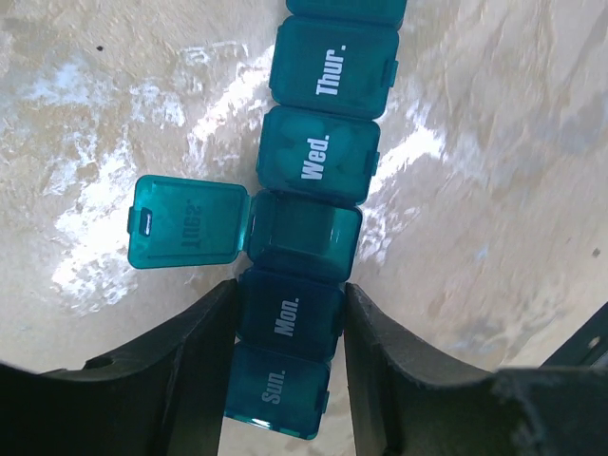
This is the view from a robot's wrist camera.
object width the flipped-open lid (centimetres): 4.1
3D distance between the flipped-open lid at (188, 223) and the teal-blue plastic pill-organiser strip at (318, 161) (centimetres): 5.0
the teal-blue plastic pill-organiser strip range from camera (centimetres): 12.7
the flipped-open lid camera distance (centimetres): 12.7
